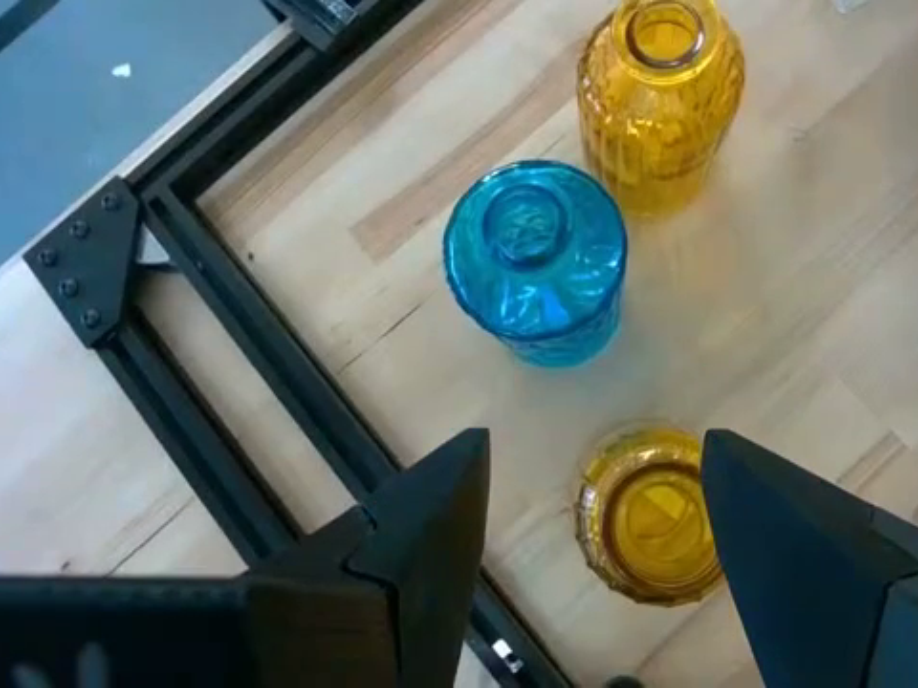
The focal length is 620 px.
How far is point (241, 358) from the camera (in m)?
0.298
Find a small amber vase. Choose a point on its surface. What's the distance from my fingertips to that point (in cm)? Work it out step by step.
Where the fingertips would meet: at (606, 458), depth ≈ 11.0 cm
Small amber vase: at (662, 64), depth ≈ 20.2 cm
Ahead = object depth − fingertip depth = 20.2 − 11.0 = 9.2 cm
Right of the fingertips ≈ 2.7 cm
Down from the fingertips ≈ -11.3 cm
Straight-line distance = √(ahead² + right² + down²) = √(9.2² + 2.7² + (-11.3)²) = 14.8 cm
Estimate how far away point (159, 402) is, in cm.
28.2
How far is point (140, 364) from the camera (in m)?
0.282
